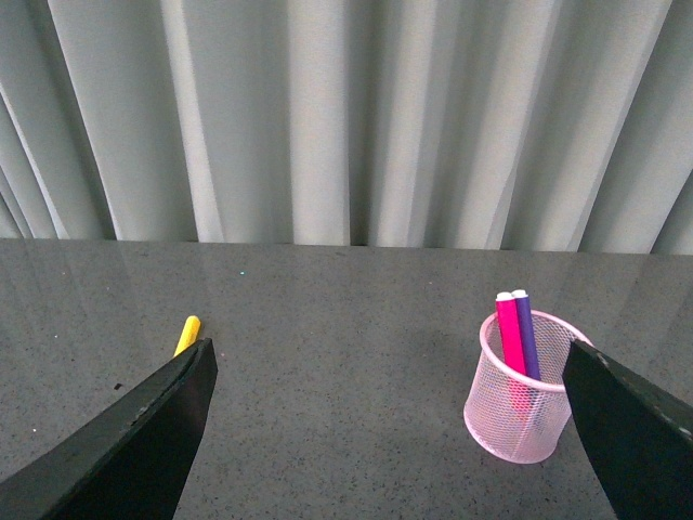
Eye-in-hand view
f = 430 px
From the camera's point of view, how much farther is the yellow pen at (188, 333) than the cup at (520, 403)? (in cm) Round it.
Around 14cm.
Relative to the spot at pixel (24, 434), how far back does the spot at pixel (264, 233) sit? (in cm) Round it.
Around 31cm.
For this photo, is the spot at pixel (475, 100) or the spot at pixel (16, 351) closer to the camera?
The spot at pixel (16, 351).
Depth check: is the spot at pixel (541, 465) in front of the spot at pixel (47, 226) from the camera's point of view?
Yes.
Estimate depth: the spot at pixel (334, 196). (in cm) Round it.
Around 62cm.
